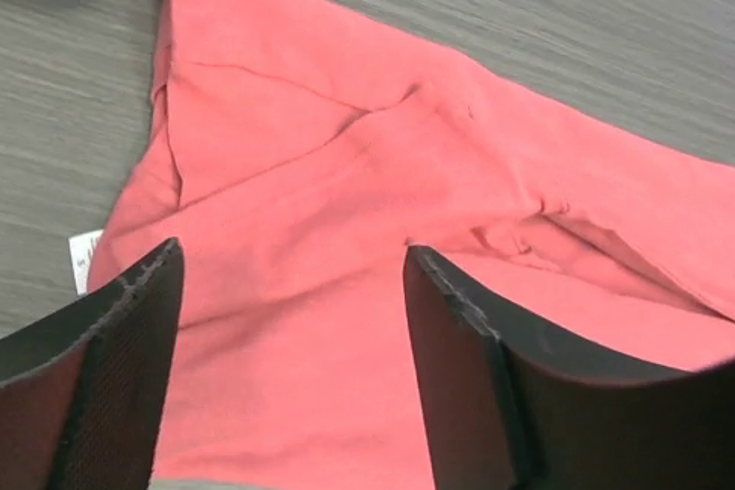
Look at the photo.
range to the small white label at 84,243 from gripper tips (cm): 15
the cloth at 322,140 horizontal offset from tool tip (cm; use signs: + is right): +1
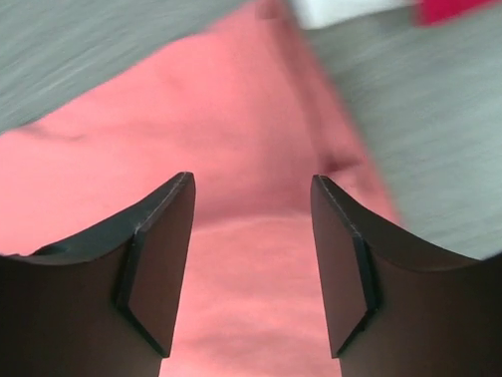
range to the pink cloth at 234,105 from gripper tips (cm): 9
